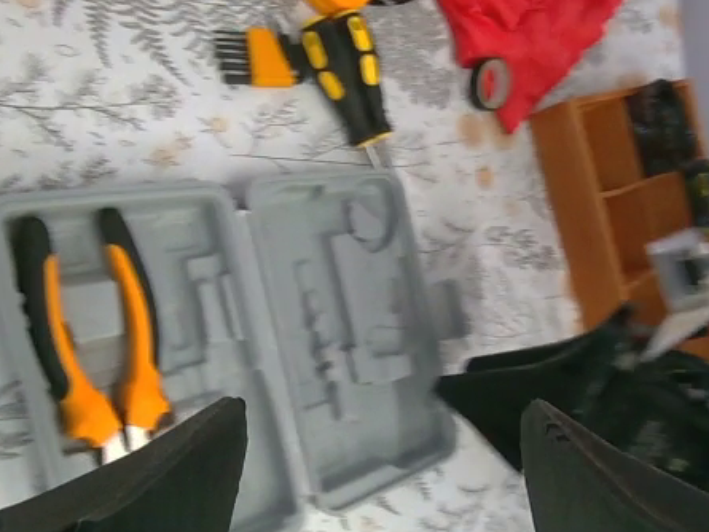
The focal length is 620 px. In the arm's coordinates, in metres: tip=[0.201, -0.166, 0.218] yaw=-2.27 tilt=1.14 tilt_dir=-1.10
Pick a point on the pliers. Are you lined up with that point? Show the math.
Pliers: pixel (90, 416)
Going straight down, the gripper lands at: (126, 405)
Gap right in the image ≈ -0.017 m
Gap up in the image ≈ -0.005 m
Image right, in the arm's axes = (cos(yaw), sin(yaw)) = (cos(-2.27), sin(-2.27)) = (-0.644, -0.765)
Image up, in the arm's axes = (-sin(yaw), cos(yaw)) = (0.765, -0.644)
Move = gap right × image right + gap up × image up = -0.017 × (-0.644, -0.765) + (-0.005) × (0.765, -0.644) = (0.007, 0.016) m
Goal = tip + move = (0.201, -0.166) + (0.007, 0.016) = (0.208, -0.150) m
Distance to move = √(0.007² + 0.016²) = 0.017 m
Lined up (within 0.02 m)? 0.017 < 0.02, so yes
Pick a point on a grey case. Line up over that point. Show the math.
Grey case: pixel (293, 301)
Going straight down, the gripper lands at: (126, 405)
Gap right in the image ≈ 0.100 m
Gap up in the image ≈ 0.063 m
Image right, in the arm's axes = (cos(yaw), sin(yaw)) = (cos(-2.27), sin(-2.27)) = (-0.644, -0.765)
Image up, in the arm's axes = (-sin(yaw), cos(yaw)) = (0.765, -0.644)
Move = gap right × image right + gap up × image up = 0.100 × (-0.644, -0.765) + 0.063 × (0.765, -0.644) = (-0.016, -0.117) m
Goal = tip + move = (0.201, -0.166) + (-0.016, -0.117) = (0.185, -0.283) m
Distance to move = √((-0.016)² + (-0.117)²) = 0.118 m
Lined up to begin with (within 0.02 m)? 0.118 ≥ 0.02, so no
